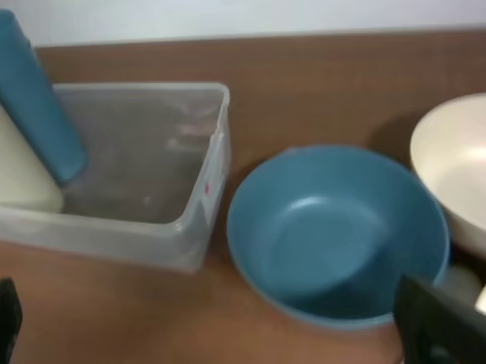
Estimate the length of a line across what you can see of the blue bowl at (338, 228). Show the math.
Physical span ≈ 16.5 cm
Edges: (263, 295), (409, 173)
Apparent span = √((409 − 263)² + (295 − 173)²) = 190 px
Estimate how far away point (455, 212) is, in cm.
28.4
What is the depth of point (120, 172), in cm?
48.3
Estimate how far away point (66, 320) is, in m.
0.36
